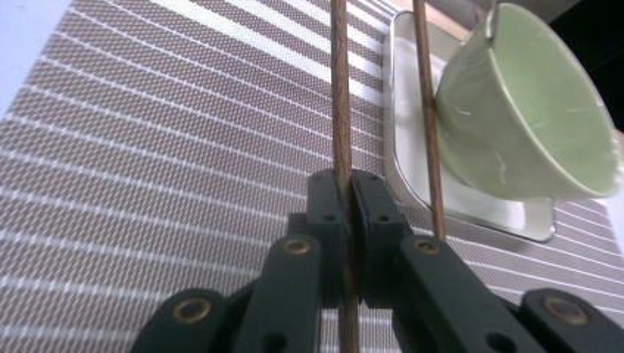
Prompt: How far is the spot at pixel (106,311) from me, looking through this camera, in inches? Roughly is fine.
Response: about 4 inches

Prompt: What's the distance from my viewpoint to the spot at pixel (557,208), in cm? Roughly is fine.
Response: about 27 centimetres

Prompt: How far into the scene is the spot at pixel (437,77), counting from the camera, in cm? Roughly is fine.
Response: about 25 centimetres

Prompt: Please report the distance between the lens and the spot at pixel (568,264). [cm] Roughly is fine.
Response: about 25 centimetres

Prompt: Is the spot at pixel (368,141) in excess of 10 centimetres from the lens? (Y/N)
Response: Y

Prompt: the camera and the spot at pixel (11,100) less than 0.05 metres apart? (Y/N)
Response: N

